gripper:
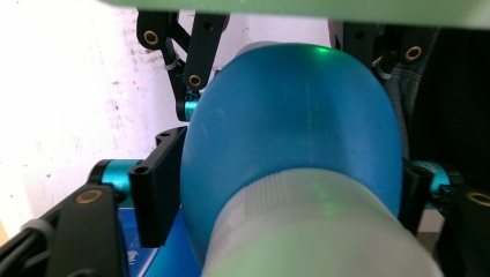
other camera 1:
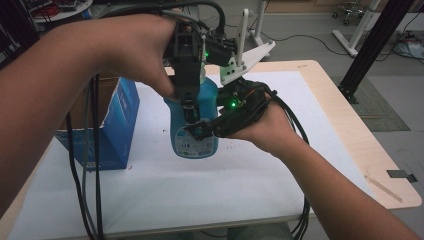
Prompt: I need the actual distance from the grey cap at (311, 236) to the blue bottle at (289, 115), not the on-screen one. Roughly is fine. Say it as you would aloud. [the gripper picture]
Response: Three centimetres

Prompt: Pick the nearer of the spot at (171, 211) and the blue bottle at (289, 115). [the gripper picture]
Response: The blue bottle at (289, 115)

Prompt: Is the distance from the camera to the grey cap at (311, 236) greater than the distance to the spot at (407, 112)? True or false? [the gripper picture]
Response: False

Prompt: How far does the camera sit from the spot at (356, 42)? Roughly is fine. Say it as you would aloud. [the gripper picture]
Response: Ten centimetres

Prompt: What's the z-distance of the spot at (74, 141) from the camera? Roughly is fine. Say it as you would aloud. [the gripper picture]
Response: Thirty-four centimetres

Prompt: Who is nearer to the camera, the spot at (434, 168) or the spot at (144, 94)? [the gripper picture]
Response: The spot at (434, 168)

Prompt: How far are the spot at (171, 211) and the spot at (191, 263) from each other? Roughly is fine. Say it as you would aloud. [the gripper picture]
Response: Twenty centimetres

